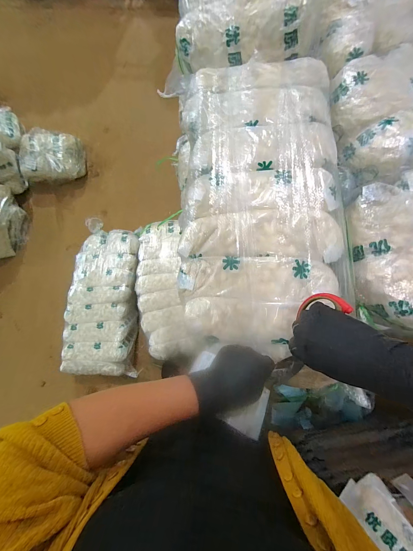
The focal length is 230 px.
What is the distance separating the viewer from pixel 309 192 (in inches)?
14.65

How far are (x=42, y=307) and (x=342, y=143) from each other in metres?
1.448

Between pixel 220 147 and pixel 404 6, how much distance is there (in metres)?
0.497

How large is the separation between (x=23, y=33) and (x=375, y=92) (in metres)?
1.935

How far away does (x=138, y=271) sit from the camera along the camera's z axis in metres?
1.076

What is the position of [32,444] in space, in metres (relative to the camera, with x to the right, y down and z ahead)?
(-0.155, 0.150, 0.202)

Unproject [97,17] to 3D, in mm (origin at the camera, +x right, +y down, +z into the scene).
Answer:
(-699, -1659, 1460)

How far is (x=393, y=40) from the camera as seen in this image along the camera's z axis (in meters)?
0.458

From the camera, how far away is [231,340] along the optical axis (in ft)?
1.255

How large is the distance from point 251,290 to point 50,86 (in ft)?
6.082

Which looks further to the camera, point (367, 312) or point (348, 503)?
point (348, 503)

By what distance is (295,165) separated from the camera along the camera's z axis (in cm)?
38.3

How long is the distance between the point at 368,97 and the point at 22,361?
1.719 metres

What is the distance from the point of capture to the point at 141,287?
104.6 cm

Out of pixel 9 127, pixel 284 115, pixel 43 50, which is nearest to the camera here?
pixel 284 115

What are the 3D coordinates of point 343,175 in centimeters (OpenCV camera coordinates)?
(28.8, -20.8, 47.5)

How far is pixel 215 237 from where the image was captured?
39.3cm

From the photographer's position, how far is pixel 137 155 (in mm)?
1239

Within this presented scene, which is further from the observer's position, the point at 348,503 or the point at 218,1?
the point at 348,503

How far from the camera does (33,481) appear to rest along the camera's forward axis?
0.589 feet

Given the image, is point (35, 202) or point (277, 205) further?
point (35, 202)

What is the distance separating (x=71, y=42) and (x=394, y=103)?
1.913 metres

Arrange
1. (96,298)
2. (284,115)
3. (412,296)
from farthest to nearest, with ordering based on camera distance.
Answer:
(96,298) → (284,115) → (412,296)
